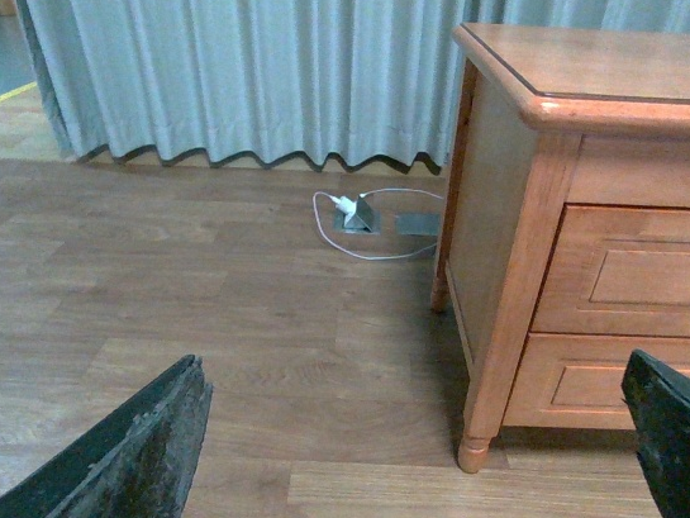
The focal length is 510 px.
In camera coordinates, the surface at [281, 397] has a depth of 0.804 metres.
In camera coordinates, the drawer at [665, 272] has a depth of 0.477 metres.
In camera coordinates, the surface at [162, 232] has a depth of 1.242 metres.
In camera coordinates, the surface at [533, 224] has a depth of 0.452 metres.
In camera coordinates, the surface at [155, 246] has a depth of 1.183 metres.
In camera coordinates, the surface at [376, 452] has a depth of 0.710 metres.
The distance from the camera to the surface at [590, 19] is 1.297 metres.
